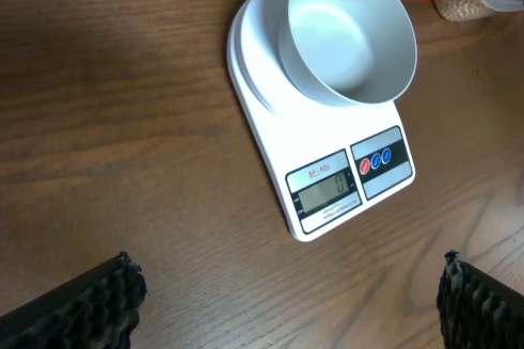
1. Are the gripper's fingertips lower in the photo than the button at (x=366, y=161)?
Yes.
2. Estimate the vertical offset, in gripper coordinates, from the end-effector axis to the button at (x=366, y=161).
Down: 7.7 centimeters.
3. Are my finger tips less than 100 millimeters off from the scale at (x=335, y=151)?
No.
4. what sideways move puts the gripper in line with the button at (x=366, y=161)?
Right: 6.9 centimeters.
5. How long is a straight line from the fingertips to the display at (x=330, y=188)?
About 21.6 centimeters.
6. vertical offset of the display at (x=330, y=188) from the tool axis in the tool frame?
Down: 8.9 centimeters.
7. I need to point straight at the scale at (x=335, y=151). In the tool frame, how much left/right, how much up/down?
Right: 3.8 centimeters; down: 6.1 centimeters.
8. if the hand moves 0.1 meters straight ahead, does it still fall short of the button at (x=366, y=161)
Yes.
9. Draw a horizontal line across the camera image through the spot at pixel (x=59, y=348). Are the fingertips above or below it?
Above.
